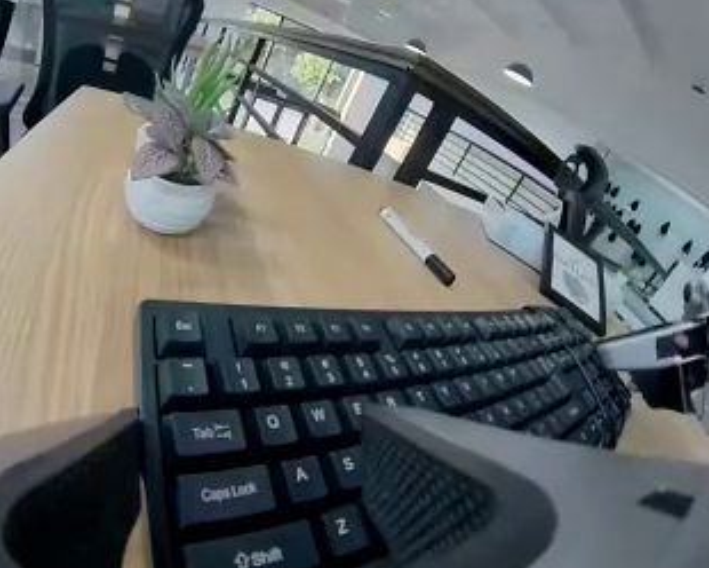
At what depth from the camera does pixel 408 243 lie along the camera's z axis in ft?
1.377

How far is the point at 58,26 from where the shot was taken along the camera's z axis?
566 millimetres

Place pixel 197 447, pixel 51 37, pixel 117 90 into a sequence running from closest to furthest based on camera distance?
pixel 197 447 < pixel 51 37 < pixel 117 90

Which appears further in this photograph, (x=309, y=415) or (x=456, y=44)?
(x=456, y=44)

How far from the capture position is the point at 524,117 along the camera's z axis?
242.31 inches

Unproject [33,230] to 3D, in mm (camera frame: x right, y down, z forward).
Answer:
(-180, -27, 139)

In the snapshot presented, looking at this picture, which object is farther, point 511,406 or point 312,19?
point 312,19

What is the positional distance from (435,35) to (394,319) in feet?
25.619

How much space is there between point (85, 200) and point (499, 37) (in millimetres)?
7564

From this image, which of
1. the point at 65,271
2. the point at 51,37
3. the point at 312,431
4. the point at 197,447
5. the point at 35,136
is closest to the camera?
the point at 197,447

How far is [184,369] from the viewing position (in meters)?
0.101

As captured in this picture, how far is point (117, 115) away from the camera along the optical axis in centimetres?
32.2

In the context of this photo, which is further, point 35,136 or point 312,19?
point 312,19

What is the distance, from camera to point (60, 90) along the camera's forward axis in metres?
0.669

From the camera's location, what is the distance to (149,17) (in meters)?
0.740

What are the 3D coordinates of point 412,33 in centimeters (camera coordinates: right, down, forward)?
(144.6, -493.9, 606.7)

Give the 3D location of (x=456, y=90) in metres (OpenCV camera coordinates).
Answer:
(0.257, -0.437, 0.746)

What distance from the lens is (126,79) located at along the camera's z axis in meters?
0.797

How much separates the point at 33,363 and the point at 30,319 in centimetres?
2.4

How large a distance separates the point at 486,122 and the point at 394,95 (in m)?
0.301

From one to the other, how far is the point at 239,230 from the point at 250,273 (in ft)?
0.180

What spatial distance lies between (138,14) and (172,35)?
132 mm

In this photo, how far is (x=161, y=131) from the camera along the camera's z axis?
6.30 inches
